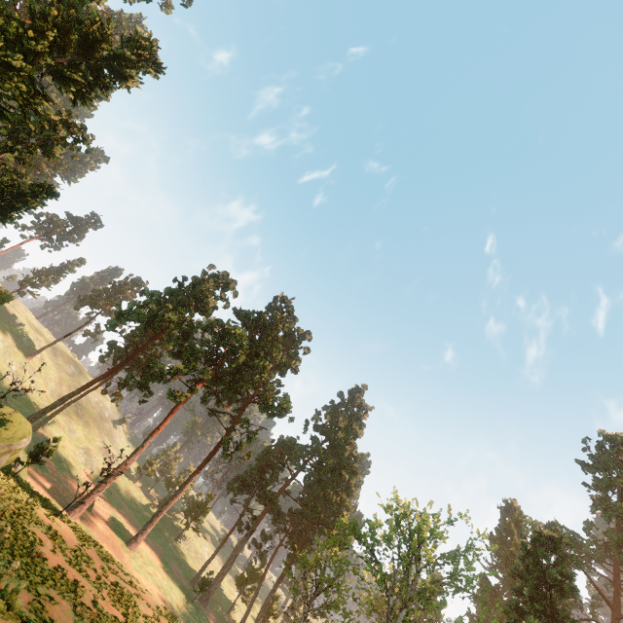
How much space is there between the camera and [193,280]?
4150cm

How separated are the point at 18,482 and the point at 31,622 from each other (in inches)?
898

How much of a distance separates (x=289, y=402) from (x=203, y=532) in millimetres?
52992

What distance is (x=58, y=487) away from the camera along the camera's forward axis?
109 feet

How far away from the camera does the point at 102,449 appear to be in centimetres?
5722

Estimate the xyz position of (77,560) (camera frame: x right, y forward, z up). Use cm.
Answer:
(-1514, 2014, -1608)

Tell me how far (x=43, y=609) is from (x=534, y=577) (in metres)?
39.9

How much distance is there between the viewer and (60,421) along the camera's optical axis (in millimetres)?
50969

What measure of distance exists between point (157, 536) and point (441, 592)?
40127mm

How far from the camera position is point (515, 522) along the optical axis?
59344 mm

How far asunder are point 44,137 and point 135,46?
14.0m

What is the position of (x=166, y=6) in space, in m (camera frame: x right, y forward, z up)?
(-18.21, 39.25, 38.45)

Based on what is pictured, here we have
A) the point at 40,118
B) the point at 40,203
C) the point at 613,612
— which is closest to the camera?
the point at 40,118

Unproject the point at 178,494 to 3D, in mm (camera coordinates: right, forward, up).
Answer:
(-16383, 38406, -22504)

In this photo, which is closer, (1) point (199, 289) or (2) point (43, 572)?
(2) point (43, 572)

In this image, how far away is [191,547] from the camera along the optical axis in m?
55.8

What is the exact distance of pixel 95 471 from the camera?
4941 centimetres

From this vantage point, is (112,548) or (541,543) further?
(541,543)

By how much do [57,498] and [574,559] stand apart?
5166 centimetres

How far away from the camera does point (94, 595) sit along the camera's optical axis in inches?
695

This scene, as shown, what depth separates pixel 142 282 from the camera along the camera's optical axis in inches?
2623

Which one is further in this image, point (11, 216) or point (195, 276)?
point (195, 276)

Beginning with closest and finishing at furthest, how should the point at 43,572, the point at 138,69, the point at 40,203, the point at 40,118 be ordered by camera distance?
the point at 43,572
the point at 40,118
the point at 40,203
the point at 138,69
